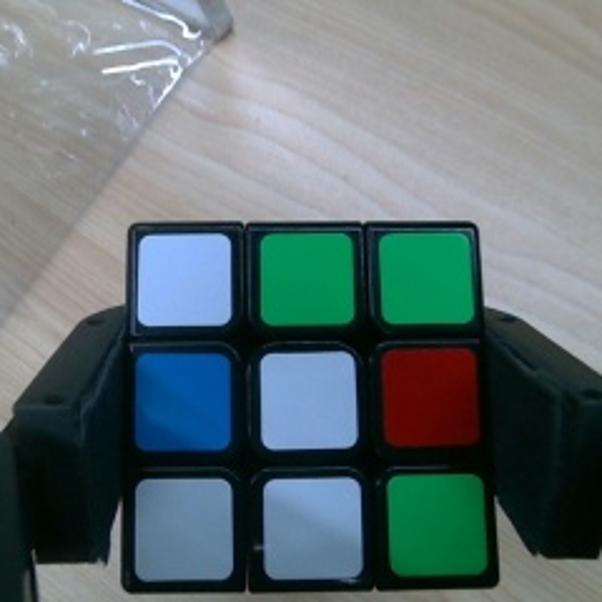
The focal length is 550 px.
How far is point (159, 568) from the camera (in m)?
0.081
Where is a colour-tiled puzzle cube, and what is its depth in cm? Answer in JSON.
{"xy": [309, 450], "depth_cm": 8.4}
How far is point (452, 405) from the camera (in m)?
0.085
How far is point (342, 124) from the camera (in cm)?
22.7
